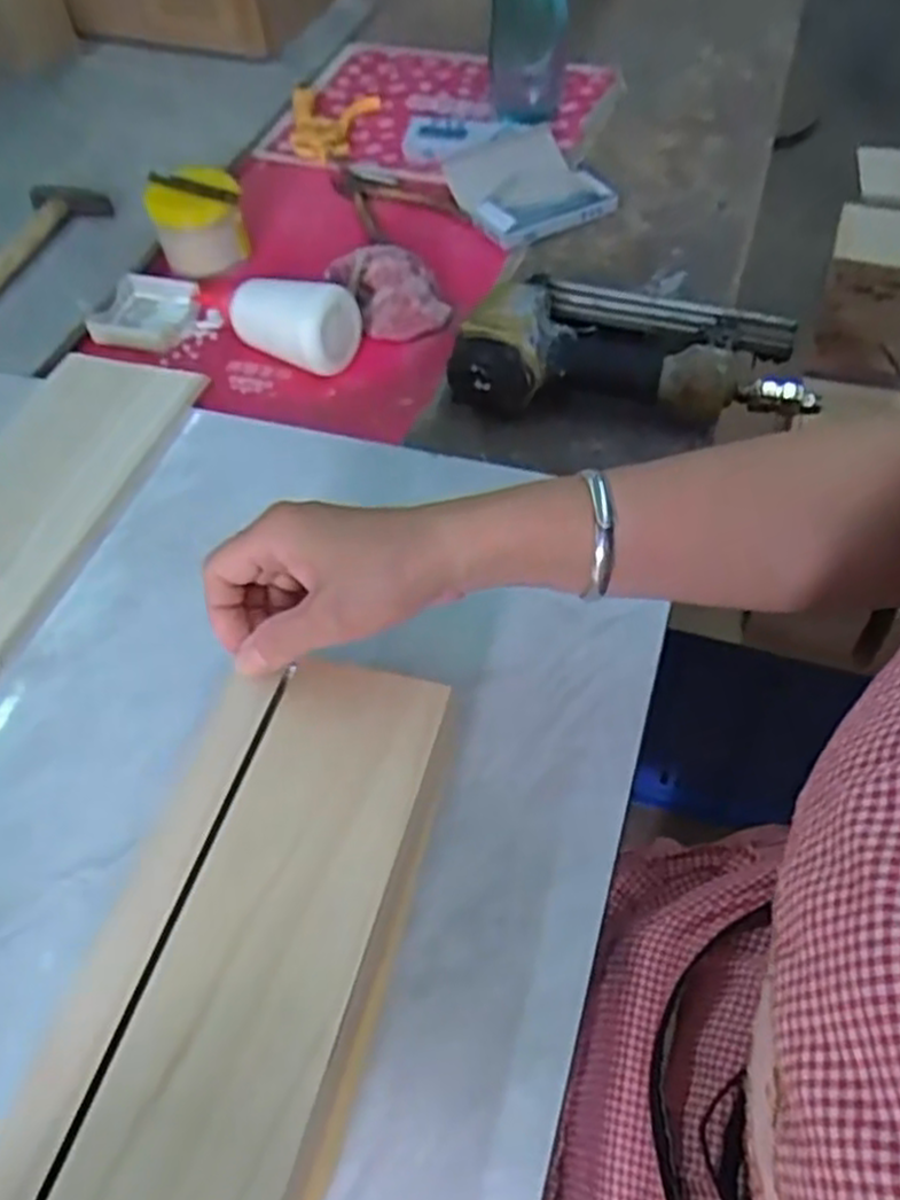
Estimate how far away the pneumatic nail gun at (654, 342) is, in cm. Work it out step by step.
Edge pixels: (445, 376), (816, 395)
Actual span ~ 27.6 cm
Span in the image = sqrt((816 - 445)**2 + (395 - 376)**2) = 371 px
Focal length ~ 860 px
Depth = focal length * actual span / span in the image = 860 * 27.6 / 371 = 64.0 cm
